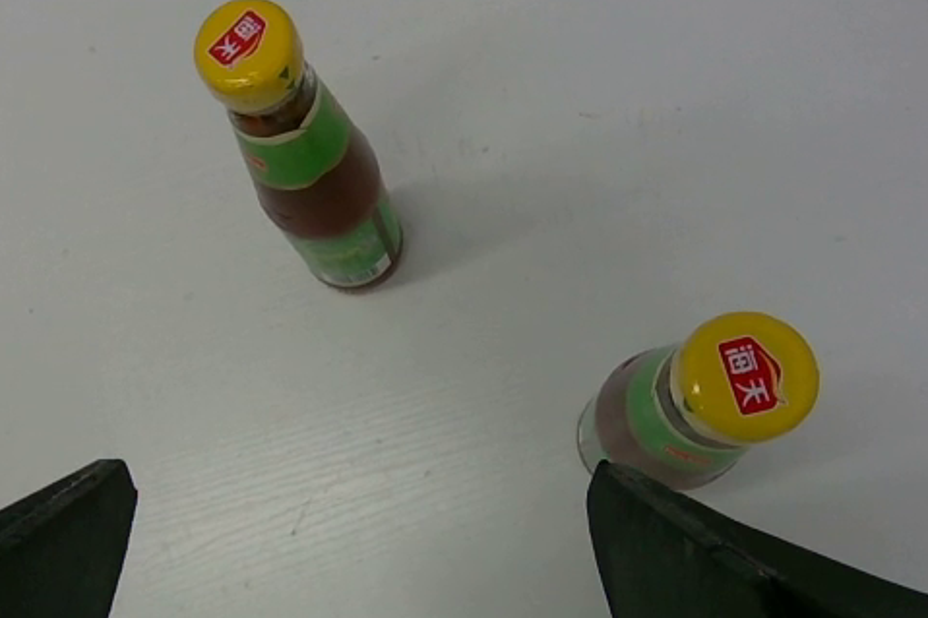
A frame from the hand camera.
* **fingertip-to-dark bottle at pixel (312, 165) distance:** 6.3 inches.
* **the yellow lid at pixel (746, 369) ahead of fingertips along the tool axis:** 1.6 inches.
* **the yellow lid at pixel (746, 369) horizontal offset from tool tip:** 3.8 inches to the right.
